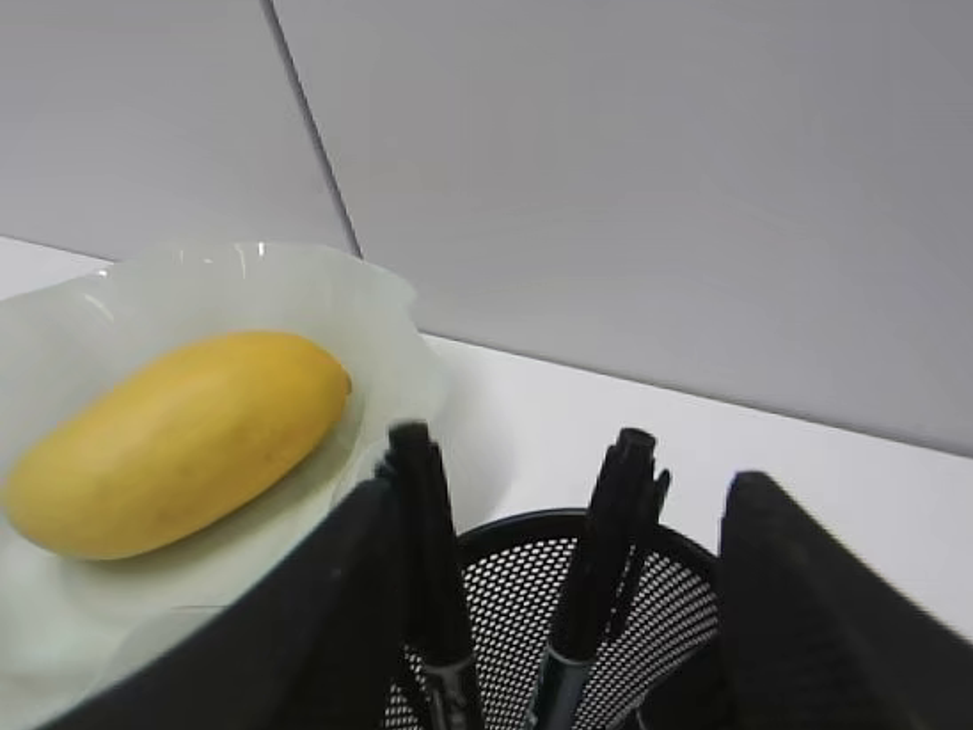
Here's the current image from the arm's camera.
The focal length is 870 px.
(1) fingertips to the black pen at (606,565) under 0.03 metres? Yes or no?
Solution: no
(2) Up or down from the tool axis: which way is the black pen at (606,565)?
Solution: down
